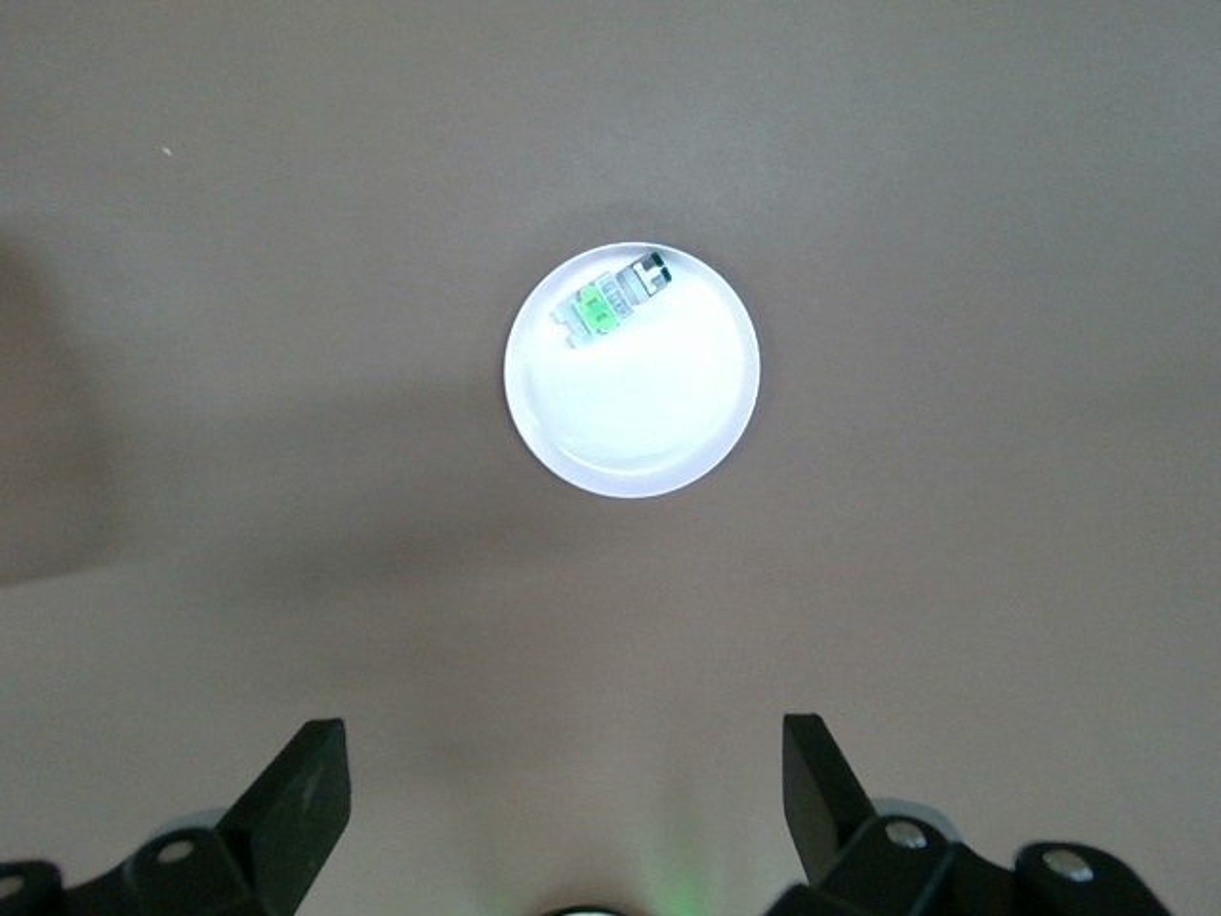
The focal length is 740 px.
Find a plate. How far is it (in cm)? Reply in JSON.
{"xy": [638, 411], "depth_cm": 55.5}
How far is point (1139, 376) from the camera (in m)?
0.572
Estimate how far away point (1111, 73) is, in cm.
51.6
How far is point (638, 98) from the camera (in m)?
0.503
